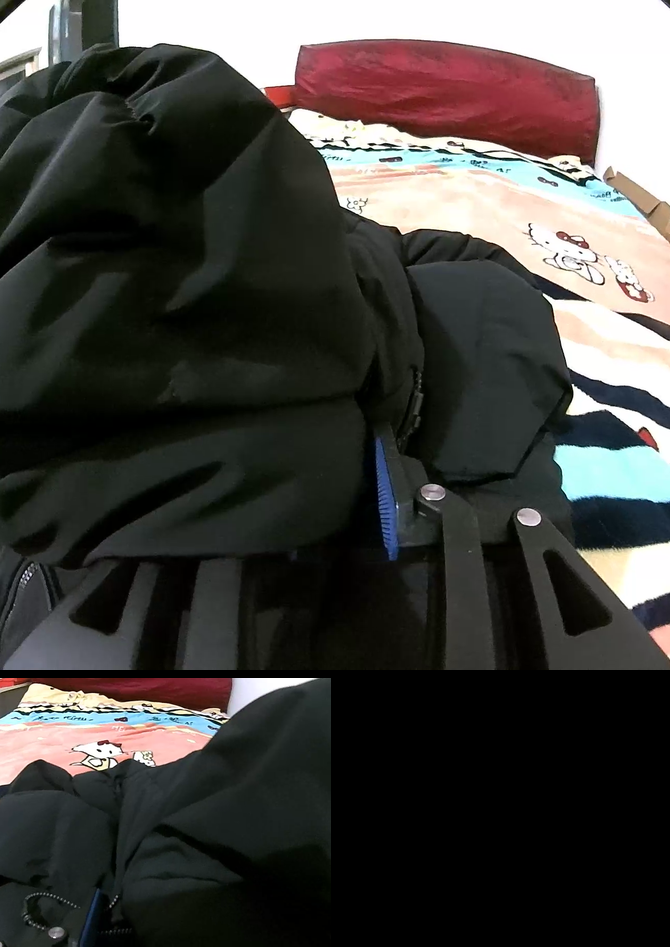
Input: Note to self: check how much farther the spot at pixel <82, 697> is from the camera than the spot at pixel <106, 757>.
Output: 24.7 in
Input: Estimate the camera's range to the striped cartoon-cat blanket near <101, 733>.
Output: 25.9 in
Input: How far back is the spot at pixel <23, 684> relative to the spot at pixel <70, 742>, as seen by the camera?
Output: 15.7 in
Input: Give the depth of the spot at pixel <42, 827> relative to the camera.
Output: 4.9 in
